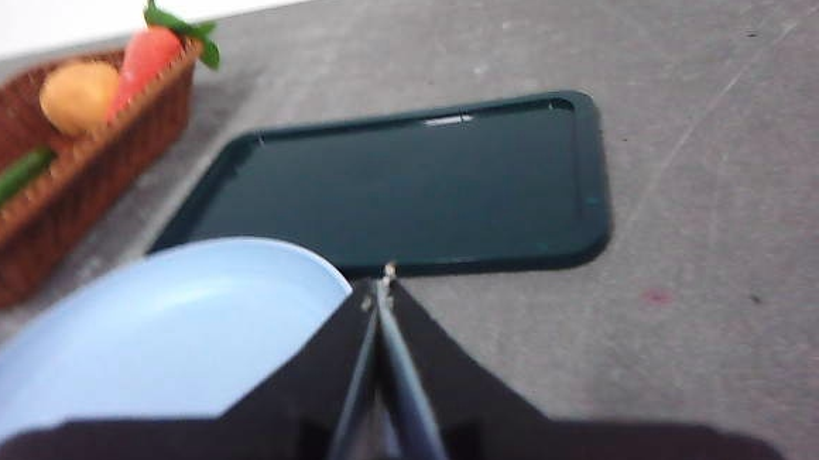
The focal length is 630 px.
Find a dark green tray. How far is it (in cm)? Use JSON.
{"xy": [490, 185], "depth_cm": 36.5}
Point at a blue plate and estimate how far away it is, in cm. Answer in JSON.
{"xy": [180, 330], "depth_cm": 32.3}
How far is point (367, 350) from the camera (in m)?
0.10
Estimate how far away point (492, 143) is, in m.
0.40
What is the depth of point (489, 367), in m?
0.26
